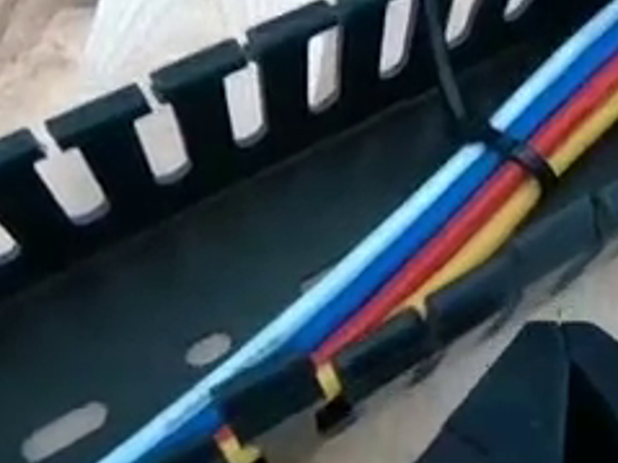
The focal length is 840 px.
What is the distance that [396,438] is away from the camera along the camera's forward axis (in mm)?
148

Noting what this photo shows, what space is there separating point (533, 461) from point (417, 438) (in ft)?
0.28

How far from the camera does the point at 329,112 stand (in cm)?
15.5

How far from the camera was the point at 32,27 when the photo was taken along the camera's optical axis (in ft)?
0.57

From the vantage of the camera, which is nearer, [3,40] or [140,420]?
[140,420]

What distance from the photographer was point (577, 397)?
82 mm

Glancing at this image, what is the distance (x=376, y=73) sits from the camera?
0.499ft

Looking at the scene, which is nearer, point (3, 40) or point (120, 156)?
point (120, 156)

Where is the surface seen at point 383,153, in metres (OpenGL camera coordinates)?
(0.015, 0.015, -0.160)

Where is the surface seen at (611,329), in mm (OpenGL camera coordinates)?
(59, -19, -156)

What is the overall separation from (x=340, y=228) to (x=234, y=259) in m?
0.02

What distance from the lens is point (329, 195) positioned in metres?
0.16

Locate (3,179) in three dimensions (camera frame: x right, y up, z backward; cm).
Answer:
(-4.1, 0.7, -12.9)

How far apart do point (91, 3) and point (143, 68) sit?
0.057ft

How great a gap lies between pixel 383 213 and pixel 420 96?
26 mm

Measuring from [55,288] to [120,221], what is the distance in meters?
0.01

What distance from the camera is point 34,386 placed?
14.5 cm

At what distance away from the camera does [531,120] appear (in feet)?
0.49

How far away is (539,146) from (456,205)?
0.02 m

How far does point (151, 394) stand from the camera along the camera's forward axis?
0.14 meters
